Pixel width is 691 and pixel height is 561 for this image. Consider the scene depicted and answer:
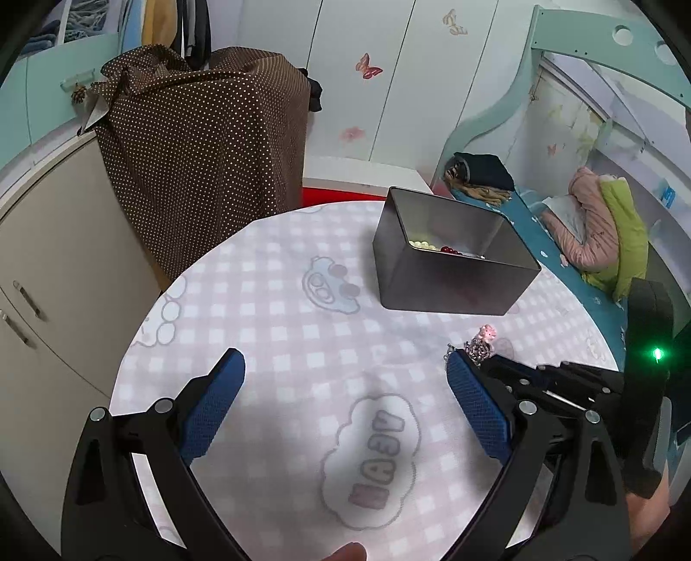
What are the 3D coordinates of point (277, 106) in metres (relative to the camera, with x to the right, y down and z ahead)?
(-0.171, -0.424, 0.543)

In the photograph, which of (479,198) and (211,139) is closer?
(211,139)

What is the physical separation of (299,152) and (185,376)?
85.7 centimetres

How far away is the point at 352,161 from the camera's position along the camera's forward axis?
1249mm

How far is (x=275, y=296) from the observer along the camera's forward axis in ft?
0.704

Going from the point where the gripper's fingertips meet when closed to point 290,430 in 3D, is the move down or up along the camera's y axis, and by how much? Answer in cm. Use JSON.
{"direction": "down", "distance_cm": 6.1}

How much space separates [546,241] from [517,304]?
3.750ft

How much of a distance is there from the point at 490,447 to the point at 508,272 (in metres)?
0.172

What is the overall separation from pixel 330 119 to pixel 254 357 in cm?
125.9

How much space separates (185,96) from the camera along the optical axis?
0.386m

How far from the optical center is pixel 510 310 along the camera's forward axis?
25.3 centimetres

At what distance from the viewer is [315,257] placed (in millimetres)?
255

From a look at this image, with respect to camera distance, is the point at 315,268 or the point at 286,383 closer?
the point at 286,383

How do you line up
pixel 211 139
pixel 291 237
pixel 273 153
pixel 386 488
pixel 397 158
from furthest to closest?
1. pixel 397 158
2. pixel 273 153
3. pixel 211 139
4. pixel 291 237
5. pixel 386 488

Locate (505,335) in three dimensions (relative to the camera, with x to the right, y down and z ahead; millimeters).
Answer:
(160, 58, 227)

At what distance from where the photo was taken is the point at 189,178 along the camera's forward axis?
0.525 metres

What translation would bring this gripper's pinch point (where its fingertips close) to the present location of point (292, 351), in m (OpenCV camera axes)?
(-0.038, 0.018, 0.052)

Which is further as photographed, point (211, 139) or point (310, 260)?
point (211, 139)

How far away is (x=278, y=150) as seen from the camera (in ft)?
1.968

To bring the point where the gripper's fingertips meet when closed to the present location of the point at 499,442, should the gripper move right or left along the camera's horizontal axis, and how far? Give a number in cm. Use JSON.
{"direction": "right", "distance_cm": 4.7}

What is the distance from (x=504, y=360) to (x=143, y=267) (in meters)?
0.997

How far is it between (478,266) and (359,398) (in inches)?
5.26

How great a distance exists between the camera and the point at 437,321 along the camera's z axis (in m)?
0.226

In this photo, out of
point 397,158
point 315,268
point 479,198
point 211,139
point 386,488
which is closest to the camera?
point 386,488

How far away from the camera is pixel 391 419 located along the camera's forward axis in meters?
0.159

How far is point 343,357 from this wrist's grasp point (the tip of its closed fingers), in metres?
0.062

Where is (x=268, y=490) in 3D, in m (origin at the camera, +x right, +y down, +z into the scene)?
(-0.045, 0.124, 0.113)
